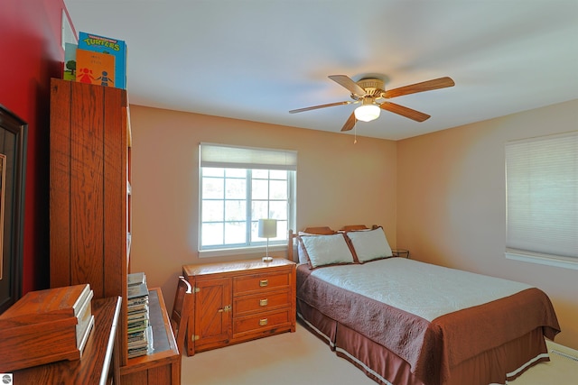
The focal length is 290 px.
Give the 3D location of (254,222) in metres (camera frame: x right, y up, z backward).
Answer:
(-0.43, -0.37, -3.59)

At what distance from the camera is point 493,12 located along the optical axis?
4.84 ft

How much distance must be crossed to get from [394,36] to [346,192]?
2700mm

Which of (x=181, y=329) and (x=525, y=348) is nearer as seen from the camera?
(x=181, y=329)

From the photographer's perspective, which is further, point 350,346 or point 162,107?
point 162,107

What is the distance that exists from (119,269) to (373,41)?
1.81 meters

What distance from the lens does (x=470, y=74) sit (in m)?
2.19

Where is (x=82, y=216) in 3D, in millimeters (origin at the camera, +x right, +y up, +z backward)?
(-791, -94, -1104)

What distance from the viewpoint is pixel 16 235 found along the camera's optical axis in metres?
0.84

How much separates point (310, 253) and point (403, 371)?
1553mm

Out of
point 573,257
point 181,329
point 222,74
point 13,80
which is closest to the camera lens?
point 13,80

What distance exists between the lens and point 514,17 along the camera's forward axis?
59.8 inches

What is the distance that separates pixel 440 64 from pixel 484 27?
0.42 metres

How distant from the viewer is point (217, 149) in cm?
332

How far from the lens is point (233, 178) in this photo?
137 inches

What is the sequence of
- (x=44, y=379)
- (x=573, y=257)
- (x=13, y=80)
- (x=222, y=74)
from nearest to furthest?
(x=44, y=379), (x=13, y=80), (x=222, y=74), (x=573, y=257)

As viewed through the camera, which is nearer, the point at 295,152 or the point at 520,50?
the point at 520,50

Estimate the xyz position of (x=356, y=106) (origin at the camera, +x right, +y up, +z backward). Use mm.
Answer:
(688, 878, -2943)

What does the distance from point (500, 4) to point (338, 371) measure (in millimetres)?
2696

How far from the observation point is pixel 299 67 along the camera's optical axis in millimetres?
2068

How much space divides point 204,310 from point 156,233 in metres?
0.95

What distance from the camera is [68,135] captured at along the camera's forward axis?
109 cm

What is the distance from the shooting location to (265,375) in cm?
233
